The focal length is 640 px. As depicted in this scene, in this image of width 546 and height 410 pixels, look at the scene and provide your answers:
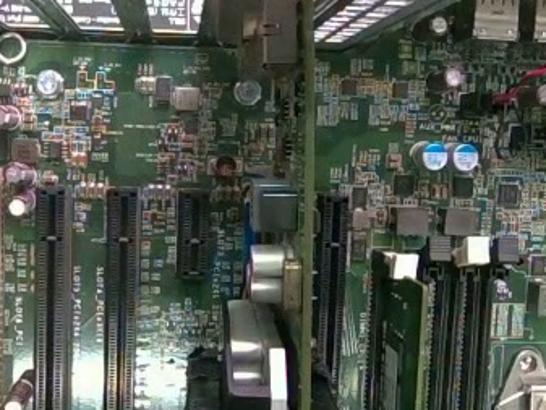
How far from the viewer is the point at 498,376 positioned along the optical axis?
0.690ft

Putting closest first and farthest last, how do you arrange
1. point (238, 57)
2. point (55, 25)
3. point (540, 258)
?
1. point (55, 25)
2. point (238, 57)
3. point (540, 258)

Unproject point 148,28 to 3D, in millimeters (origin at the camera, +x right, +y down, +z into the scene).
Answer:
(-34, -48, 170)

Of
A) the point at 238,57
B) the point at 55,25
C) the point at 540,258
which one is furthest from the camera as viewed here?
the point at 540,258

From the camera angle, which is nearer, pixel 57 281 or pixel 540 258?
pixel 57 281

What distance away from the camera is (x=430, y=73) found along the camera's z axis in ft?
0.65

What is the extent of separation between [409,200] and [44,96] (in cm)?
11.4

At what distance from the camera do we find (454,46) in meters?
0.20

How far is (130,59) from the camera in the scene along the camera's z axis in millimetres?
184

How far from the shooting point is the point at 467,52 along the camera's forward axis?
0.20 m

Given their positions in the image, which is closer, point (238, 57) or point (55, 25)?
point (55, 25)

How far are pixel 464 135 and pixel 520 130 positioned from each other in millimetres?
18

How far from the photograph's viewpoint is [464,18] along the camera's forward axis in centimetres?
18.5

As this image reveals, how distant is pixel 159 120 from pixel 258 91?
0.101ft

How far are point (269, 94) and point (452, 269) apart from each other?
7.7cm

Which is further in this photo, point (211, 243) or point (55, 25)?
point (211, 243)

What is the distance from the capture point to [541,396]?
210 mm

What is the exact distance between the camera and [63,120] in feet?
0.60

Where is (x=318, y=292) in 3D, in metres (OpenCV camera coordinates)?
(0.013, 0.026, 0.194)

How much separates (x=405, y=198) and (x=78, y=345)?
0.11m

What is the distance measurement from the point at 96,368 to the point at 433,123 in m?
0.13

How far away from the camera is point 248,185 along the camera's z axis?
0.19 metres

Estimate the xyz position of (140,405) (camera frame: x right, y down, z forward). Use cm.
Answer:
(-4.1, 6.1, 19.4)
